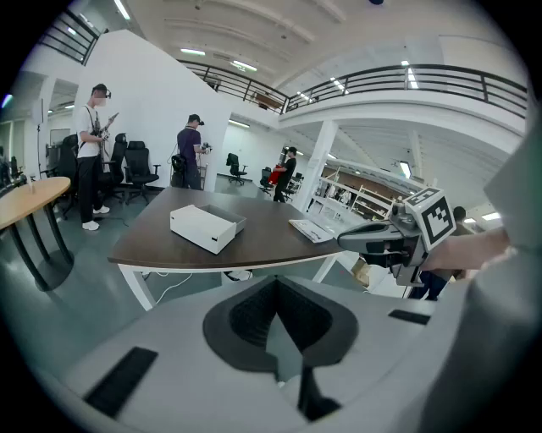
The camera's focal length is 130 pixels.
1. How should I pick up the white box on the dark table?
Grip its sides gently, keep it level
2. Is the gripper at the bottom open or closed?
Open
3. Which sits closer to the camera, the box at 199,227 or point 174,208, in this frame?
the box at 199,227
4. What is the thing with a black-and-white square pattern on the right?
It is a hand-held gripper device with a fiducial marker on it.
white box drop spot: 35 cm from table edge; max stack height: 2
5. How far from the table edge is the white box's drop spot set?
35 cm
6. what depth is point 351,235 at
0.2 m
